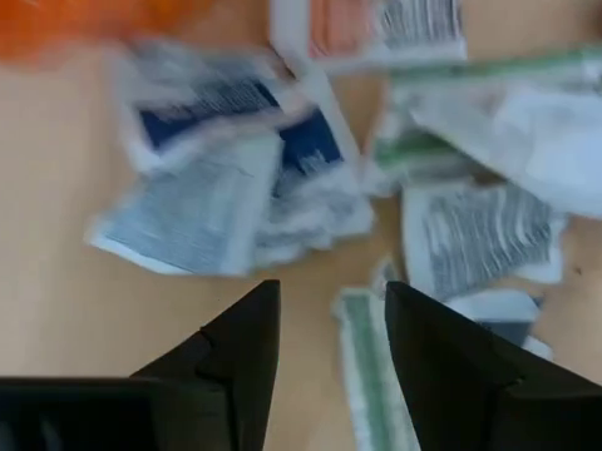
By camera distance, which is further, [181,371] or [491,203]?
[491,203]

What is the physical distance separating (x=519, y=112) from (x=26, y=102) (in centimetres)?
13.8

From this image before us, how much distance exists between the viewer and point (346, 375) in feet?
0.430

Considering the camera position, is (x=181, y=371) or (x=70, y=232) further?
(x=70, y=232)

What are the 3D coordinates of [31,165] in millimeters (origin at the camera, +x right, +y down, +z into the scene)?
(-76, -17, 111)

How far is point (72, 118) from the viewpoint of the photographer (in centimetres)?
11.1

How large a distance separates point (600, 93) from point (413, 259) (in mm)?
71

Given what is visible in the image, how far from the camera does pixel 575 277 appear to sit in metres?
0.130

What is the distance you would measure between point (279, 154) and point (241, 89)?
0.067ft

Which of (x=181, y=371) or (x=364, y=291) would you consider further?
(x=364, y=291)

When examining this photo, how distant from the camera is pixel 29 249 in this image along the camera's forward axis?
114 millimetres

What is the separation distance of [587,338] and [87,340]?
158 millimetres

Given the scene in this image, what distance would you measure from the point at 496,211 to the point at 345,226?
4.5 cm

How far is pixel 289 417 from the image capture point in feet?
0.430

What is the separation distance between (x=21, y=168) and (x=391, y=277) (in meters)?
0.114

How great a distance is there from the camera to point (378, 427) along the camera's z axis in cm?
13.2

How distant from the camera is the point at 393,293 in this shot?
0.331 ft

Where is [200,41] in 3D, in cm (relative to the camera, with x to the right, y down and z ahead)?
(-2.8, -5.1, 11.2)

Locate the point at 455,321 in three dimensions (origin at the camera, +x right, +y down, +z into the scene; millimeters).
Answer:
(31, 19, 82)

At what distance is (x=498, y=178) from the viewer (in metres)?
0.125

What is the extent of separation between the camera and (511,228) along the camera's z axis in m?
0.124
